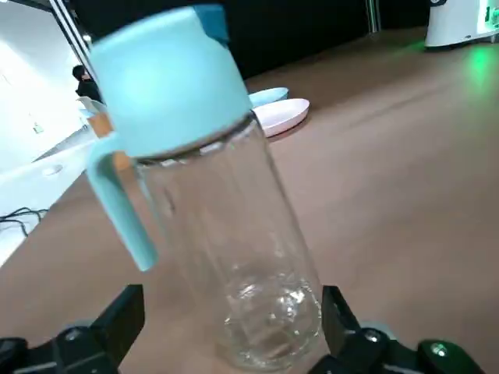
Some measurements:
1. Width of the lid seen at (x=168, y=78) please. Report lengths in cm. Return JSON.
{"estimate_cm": 6}
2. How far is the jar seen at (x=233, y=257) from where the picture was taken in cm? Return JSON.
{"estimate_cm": 15}
